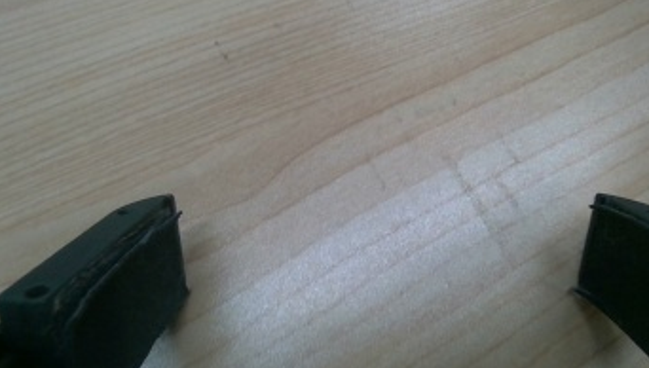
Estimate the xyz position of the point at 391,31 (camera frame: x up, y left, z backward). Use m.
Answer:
(0.046, -0.020, -0.123)

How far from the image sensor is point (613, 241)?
7.5 cm

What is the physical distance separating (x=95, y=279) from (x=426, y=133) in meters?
0.082

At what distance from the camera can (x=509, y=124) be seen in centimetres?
10.9

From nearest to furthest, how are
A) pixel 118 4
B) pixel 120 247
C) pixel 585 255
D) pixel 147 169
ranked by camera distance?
pixel 120 247
pixel 585 255
pixel 147 169
pixel 118 4

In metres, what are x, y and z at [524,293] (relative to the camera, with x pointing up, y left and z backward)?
(-0.025, -0.046, -0.092)

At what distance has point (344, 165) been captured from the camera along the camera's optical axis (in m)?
0.106

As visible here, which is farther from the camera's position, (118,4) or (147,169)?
(118,4)

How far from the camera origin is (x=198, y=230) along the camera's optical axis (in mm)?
101

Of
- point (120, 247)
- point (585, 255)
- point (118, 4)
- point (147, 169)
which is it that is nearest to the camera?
point (120, 247)

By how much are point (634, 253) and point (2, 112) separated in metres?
0.155

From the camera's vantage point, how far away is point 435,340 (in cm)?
8.9

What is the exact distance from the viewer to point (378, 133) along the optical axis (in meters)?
0.109

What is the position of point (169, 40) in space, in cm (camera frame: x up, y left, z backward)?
(4.3, 4.6, -12.4)

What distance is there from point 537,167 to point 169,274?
0.090 meters

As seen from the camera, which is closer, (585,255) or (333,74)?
(585,255)

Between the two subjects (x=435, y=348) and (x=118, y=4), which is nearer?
(x=435, y=348)

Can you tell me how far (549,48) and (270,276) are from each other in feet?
0.335

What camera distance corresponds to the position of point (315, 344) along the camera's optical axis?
0.090m

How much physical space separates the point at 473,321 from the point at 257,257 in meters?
0.051

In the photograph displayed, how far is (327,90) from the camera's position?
0.378ft

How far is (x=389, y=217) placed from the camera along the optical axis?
10.0 cm

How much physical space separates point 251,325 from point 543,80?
0.101m
